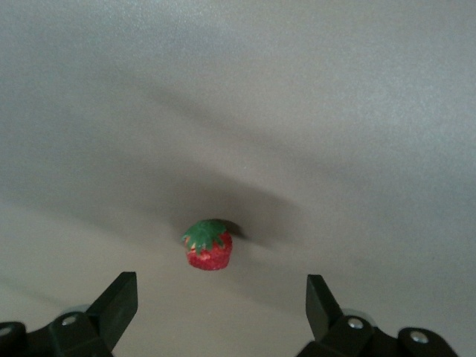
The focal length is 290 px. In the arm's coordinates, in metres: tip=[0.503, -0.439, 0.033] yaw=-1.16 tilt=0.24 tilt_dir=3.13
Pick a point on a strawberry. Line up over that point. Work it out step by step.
Strawberry: pixel (207, 239)
Spot straight below the gripper: (228, 265)
Error right in the image ≈ -0.012 m
Error up in the image ≈ 0.020 m
Image right, in the arm's axes = (cos(yaw), sin(yaw)) = (cos(-1.16), sin(-1.16)) = (0.399, -0.917)
Image up, in the arm's axes = (-sin(yaw), cos(yaw)) = (0.917, 0.399)
Move = error right × image right + error up × image up = -0.012 × (0.399, -0.917) + 0.020 × (0.917, 0.399) = (0.014, 0.019) m
New position = tip + move = (0.503, -0.439) + (0.014, 0.019) = (0.517, -0.420) m
Distance to move = √(0.014² + 0.019²) = 0.024 m
Already lined up (within 0.02 m)? 0.024 ≥ 0.02, so no
